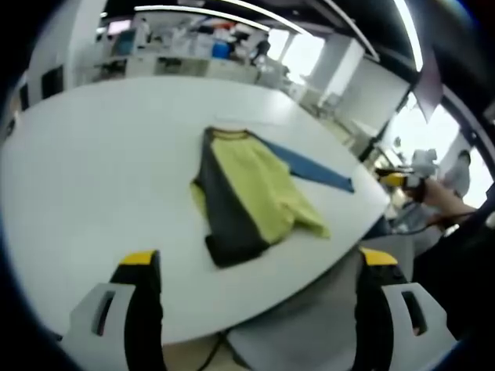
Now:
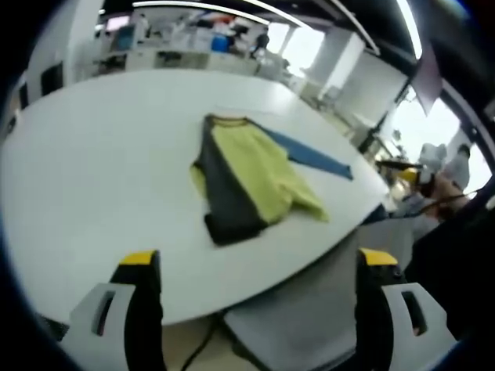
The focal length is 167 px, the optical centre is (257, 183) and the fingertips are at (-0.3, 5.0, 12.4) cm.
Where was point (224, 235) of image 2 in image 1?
[225, 256]
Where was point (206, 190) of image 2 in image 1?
[206, 209]
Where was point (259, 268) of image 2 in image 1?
[261, 289]
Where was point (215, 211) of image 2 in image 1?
[216, 232]
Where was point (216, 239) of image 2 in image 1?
[217, 261]
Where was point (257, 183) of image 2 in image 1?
[258, 201]
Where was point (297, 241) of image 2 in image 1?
[298, 260]
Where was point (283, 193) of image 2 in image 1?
[285, 212]
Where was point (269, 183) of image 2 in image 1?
[271, 202]
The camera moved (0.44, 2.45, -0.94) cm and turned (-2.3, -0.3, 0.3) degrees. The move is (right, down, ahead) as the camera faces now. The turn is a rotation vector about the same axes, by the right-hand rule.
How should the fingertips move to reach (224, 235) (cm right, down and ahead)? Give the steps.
Same point in image 1: (225, 256)
Lens distortion: too large to triangulate
Depth by eye: about 25.8 cm
Right of the camera: about -5.4 cm
Down from the camera: about 8.5 cm
From the fingertips = (right, down, depth) - fingertips = (-5.4, 8.5, 25.8) - (-0.3, 5.0, 12.4) = (-5.1, 3.5, 13.4) cm
Between the fingers? no
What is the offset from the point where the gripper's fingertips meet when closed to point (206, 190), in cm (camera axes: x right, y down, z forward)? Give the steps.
Same point in image 1: (206, 209)
Lens distortion: too large to triangulate
Depth by eye: about 31.3 cm
Right of the camera: about -9.8 cm
Down from the camera: about 1.5 cm
From the fingertips = (right, down, depth) - fingertips = (-9.8, 1.5, 31.3) - (-0.3, 5.0, 12.4) = (-9.5, -3.5, 18.9) cm
Between the fingers? no
